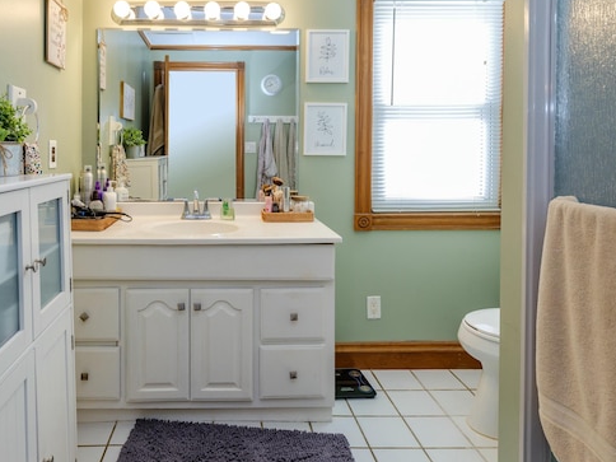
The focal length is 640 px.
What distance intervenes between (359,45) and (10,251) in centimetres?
225

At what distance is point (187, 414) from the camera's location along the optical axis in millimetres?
2738

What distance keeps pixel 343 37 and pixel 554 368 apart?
2343 millimetres

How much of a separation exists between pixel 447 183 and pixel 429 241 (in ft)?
1.04

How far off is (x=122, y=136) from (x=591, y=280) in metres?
2.62

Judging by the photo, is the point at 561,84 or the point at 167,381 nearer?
the point at 561,84

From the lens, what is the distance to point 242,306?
2.65 meters

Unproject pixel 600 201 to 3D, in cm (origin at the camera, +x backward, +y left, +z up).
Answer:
(-133, -62, 6)

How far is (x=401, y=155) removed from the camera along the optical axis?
3358mm

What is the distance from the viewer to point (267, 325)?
266 centimetres

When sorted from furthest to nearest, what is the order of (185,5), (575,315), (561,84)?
(185,5) > (561,84) > (575,315)

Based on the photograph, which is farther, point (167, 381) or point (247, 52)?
point (247, 52)

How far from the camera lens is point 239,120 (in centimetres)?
324

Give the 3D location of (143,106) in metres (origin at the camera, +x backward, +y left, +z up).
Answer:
(-3.24, 0.82, 0.63)

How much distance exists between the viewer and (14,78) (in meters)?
2.37

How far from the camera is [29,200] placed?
1.54 m

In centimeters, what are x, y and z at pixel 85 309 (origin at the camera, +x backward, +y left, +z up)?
(-263, 89, -31)

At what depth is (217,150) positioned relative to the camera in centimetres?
326

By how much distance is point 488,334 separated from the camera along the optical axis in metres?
2.46

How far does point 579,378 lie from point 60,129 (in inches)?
97.8

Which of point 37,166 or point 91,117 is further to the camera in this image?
point 91,117

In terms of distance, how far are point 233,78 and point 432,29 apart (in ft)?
3.45

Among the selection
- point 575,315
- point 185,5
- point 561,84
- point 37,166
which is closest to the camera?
point 575,315
